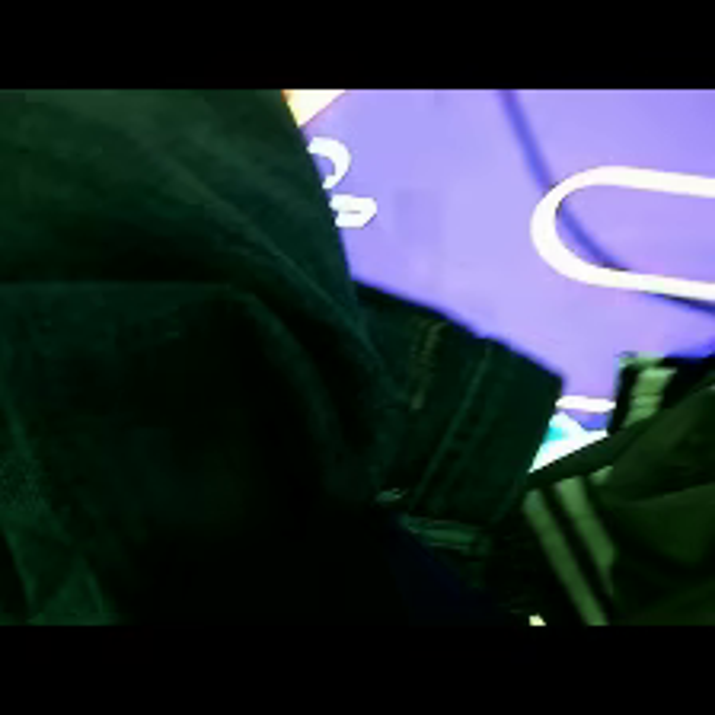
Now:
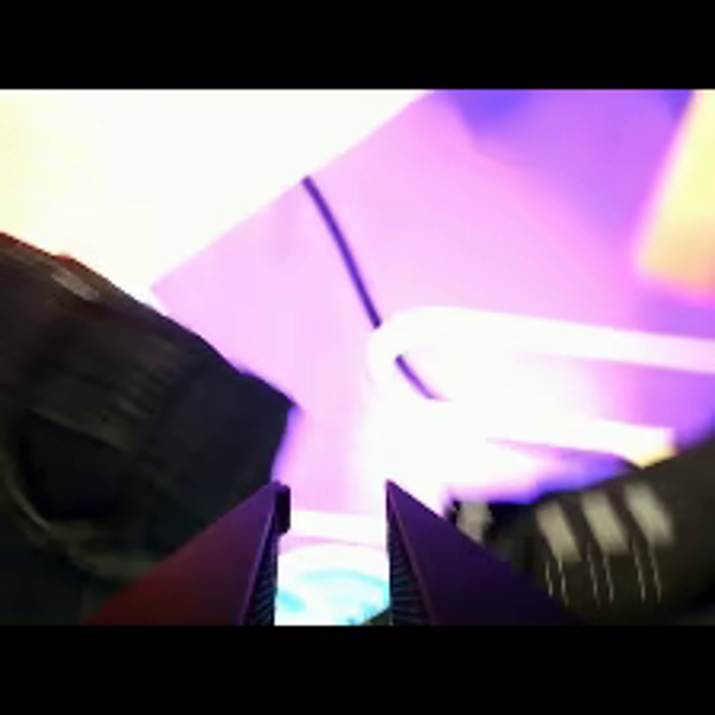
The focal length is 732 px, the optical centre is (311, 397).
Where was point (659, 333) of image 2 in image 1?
out of view
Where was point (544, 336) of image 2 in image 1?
out of view
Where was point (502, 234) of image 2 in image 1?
out of view
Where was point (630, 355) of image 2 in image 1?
out of view
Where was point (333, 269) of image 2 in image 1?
[503, 133]
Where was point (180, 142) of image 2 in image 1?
out of view
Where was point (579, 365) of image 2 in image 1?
out of view
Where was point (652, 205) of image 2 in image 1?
out of view
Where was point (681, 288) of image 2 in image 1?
out of view
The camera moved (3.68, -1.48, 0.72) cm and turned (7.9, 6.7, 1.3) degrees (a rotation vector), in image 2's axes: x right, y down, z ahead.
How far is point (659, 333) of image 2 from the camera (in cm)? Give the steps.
Same point in image 1: out of view, so can't triangulate
Depth ≈ 37.6 cm
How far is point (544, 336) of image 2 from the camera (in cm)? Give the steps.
Same point in image 1: out of view, so can't triangulate
Depth ≈ 37.4 cm
